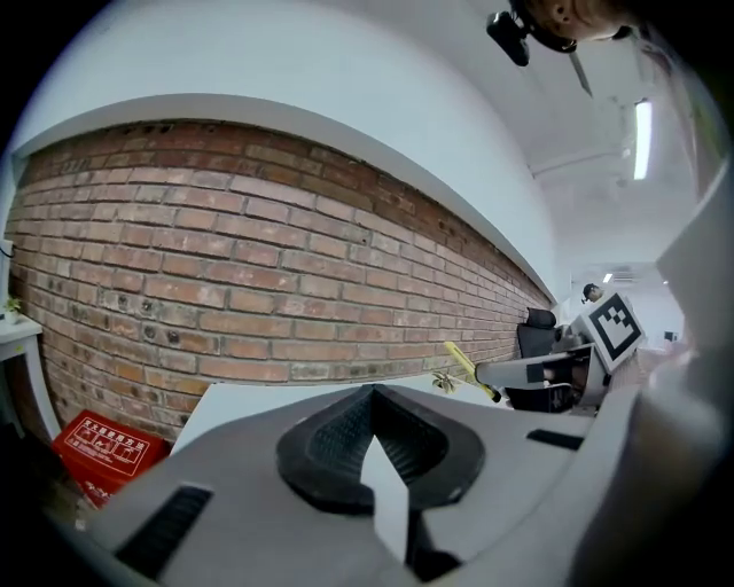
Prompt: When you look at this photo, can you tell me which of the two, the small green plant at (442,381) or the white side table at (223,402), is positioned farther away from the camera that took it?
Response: The small green plant is deeper.

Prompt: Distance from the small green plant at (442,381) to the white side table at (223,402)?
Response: Around 53.2 cm.

